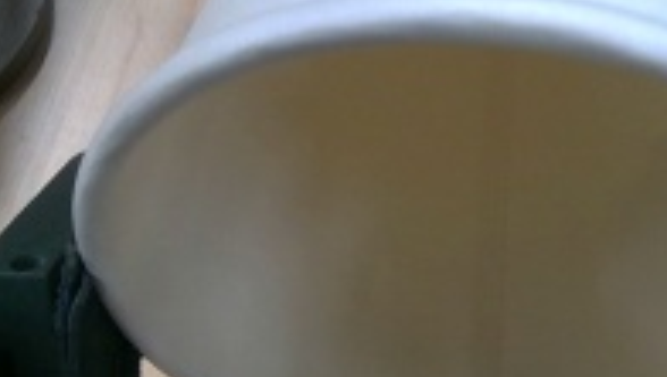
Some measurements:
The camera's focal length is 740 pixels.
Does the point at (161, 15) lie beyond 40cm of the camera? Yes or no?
No
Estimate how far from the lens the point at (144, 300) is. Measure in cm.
Close to 7.7cm.
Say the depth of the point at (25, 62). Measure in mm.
Roughly 221mm from the viewpoint.
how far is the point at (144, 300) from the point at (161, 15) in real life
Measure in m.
My estimate is 0.182m.
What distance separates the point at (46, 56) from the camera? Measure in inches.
Roughly 8.9in.
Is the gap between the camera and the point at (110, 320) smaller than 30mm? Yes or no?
No
